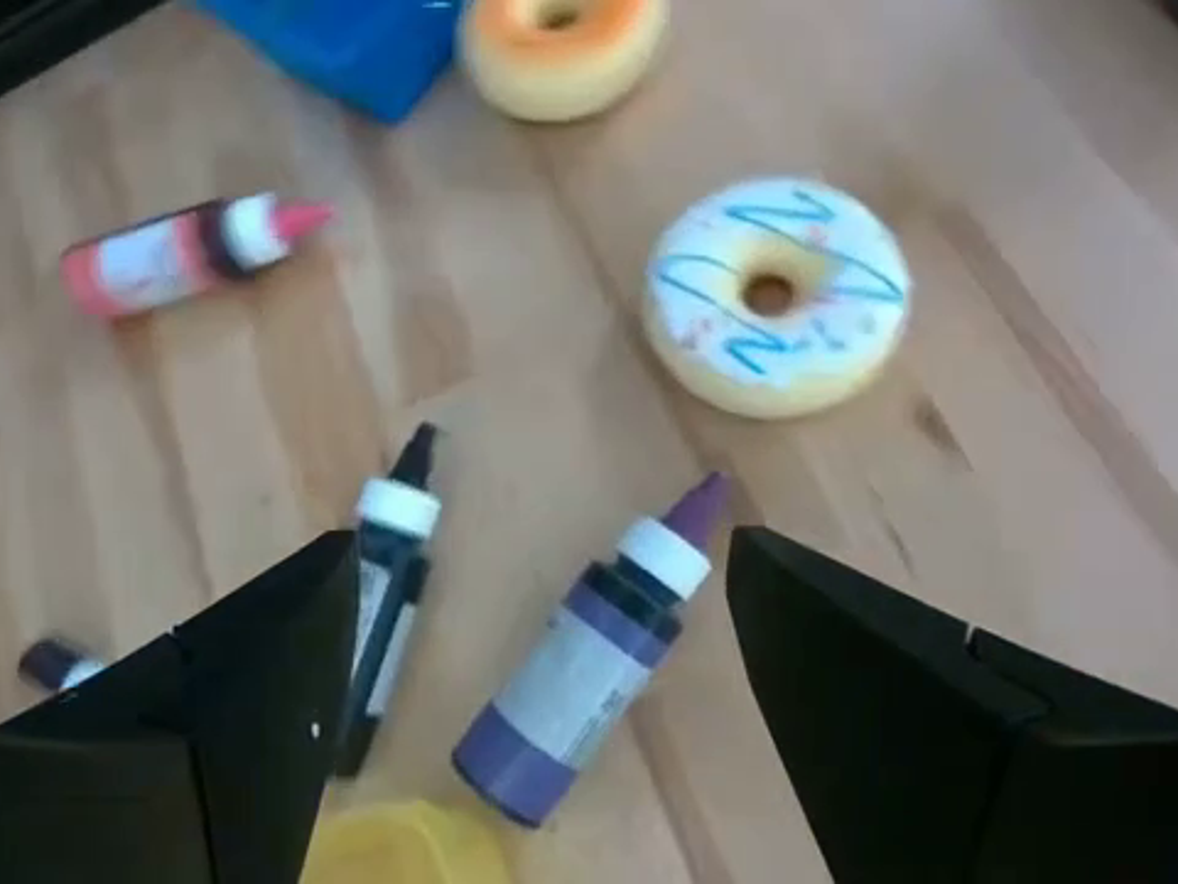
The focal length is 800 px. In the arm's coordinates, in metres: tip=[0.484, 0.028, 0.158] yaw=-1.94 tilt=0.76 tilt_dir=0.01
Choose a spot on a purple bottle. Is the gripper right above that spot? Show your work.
Purple bottle: at (582, 664)
Going straight down, the gripper lands at: (689, 657)
Offset right in the image ≈ -0.027 m
Offset up in the image ≈ -0.003 m
Image right, in the arm's axes = (cos(yaw), sin(yaw)) = (cos(-1.94), sin(-1.94)) = (-0.361, -0.933)
Image up, in the arm's axes = (-sin(yaw), cos(yaw)) = (0.933, -0.361)
Move = offset right * image right + offset up * image up = -0.027 * (-0.361, -0.933) + (-0.003) * (0.933, -0.361) = (0.007, 0.026) m
Target = tip + move = (0.484, 0.028) + (0.007, 0.026) = (0.491, 0.054) m
Length of the move = sqrt(0.007^2 + 0.026^2) = 0.027 m
Lined up (within 0.02 m)? 0.027 >= 0.02, so no
